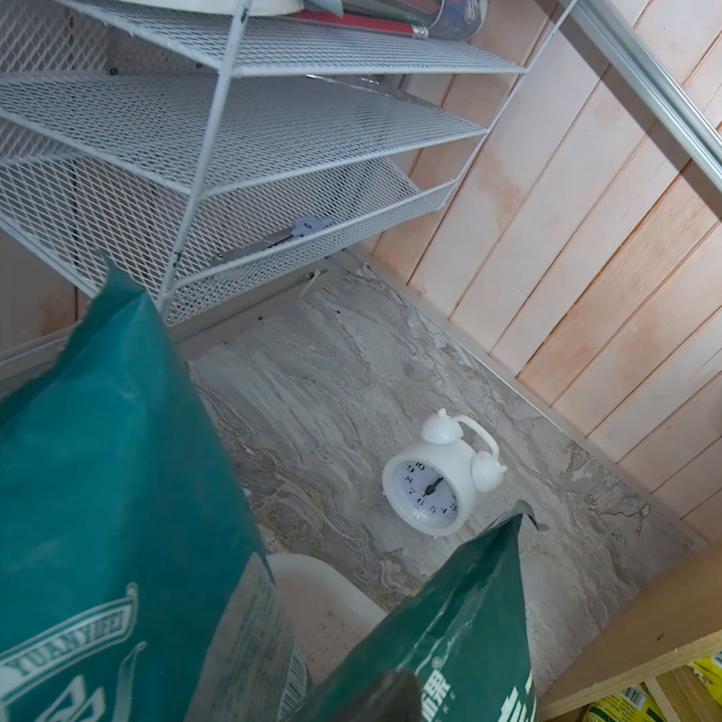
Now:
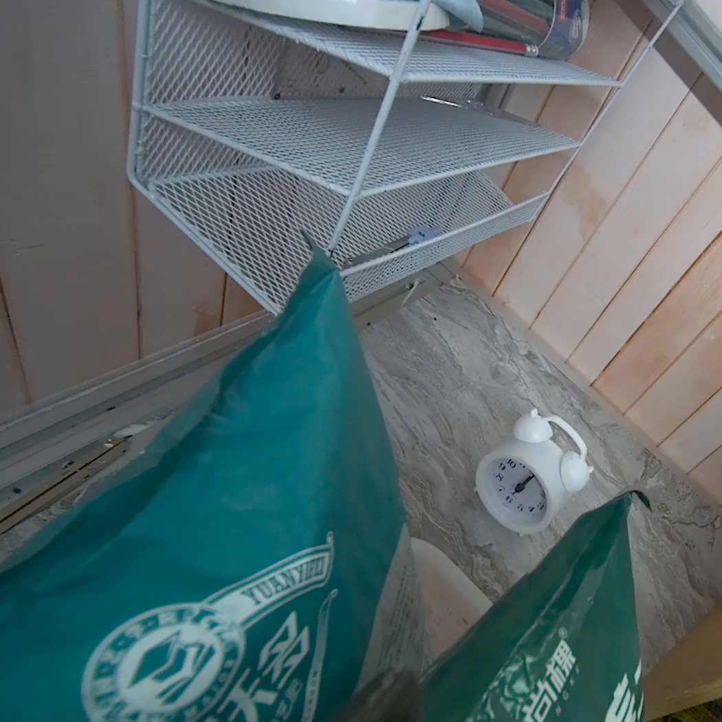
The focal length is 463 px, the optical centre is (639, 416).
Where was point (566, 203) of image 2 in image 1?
[480, 191]
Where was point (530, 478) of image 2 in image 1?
[439, 480]
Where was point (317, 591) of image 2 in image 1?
[113, 649]
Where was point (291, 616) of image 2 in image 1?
[75, 680]
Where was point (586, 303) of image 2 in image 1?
[506, 294]
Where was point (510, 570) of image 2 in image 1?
[422, 574]
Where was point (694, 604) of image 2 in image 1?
[620, 593]
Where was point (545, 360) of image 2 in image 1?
[465, 353]
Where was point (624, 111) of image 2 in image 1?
[535, 97]
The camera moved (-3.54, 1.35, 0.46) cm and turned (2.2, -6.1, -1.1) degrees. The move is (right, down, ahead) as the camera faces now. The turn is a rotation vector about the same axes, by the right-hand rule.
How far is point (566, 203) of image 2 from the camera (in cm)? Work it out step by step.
Match in image 1: (480, 191)
Lens distortion: small, but non-square pixels can throw off triangulation
Depth ≈ 57.1 cm
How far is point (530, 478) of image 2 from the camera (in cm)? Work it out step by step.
Match in image 1: (439, 480)
Lens distortion: small
With the camera's turn undone = (439, 480) rotated by (-2.2, 6.1, 1.1) degrees = (493, 492)
Shift in x = 493 - 530 = -37 px
Pixels from centre = 493 - 639 = -146 px
Depth = (focal length · move right - pixels from centre · move ahead) / shift = (463 · (-3.54) - (-146) · 0.46) / (-37) = (-1639.02 - (-67.16)) / (-37) = -1571.86 / (-37) = 42.5 cm
